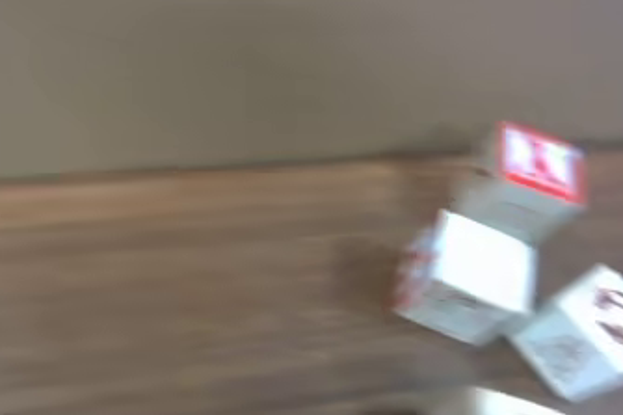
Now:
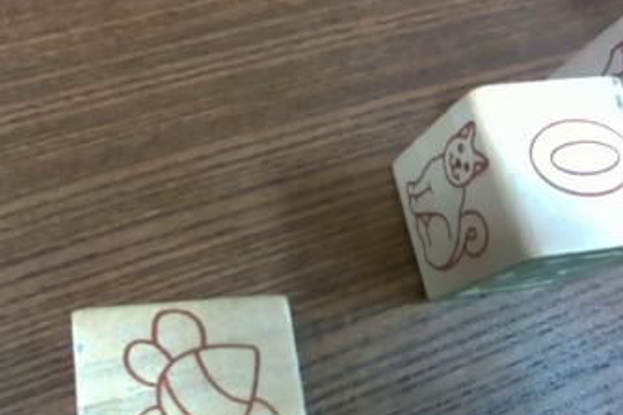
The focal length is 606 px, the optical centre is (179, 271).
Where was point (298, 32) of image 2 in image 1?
[275, 353]
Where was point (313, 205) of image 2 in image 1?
out of view
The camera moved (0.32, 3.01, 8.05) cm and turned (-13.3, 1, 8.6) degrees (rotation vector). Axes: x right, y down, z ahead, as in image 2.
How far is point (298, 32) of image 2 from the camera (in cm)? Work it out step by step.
Match in image 1: (275, 353)
Lens distortion: small
Without the rotation = (275, 353) rotated by (13.3, -1, -8.6) degrees = (265, 198)
Shift in y = 198 − 32 = 166 px
Pixels from centre = 198 − 271 = -73 px
Depth = (focal length × move down − pixels from centre × move ahead) / shift = (606 × 3.01 − (-73) × 8.05) / 166 = (1824.06 − (-587.65)) / 166 = 2411.71 / 166 = 14.5 cm
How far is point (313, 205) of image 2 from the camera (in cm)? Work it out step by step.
Match in image 1: out of view, so can't triangulate
Depth by eye ≈ 13.1 cm
